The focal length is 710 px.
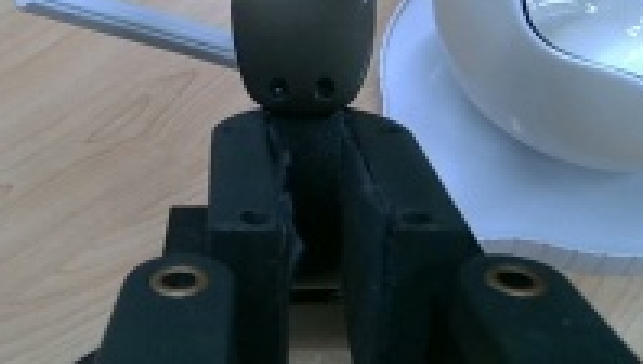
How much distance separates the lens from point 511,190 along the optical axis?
281mm

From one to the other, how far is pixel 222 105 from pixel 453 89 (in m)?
0.10

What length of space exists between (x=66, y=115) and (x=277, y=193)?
257mm

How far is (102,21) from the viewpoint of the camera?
133 millimetres

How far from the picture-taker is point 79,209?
11.45 inches

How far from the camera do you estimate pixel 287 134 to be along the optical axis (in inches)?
4.36

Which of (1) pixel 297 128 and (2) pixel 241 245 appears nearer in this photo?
(2) pixel 241 245

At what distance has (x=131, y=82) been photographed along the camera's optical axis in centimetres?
32.6

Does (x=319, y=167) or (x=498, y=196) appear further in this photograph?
(x=498, y=196)

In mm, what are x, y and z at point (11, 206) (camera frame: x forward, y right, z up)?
(291, -134, -11)

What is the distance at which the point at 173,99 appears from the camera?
0.32 metres

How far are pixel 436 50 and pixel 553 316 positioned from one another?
0.26m

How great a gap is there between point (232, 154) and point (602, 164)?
0.19 m

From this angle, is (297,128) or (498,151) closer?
(297,128)

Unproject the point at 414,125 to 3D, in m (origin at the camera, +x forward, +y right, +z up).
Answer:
(0.297, 0.037, 0.024)

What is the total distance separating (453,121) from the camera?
0.30 metres

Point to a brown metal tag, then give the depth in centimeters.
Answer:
(300, 40), 10.3 centimeters

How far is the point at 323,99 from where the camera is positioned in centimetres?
10.9
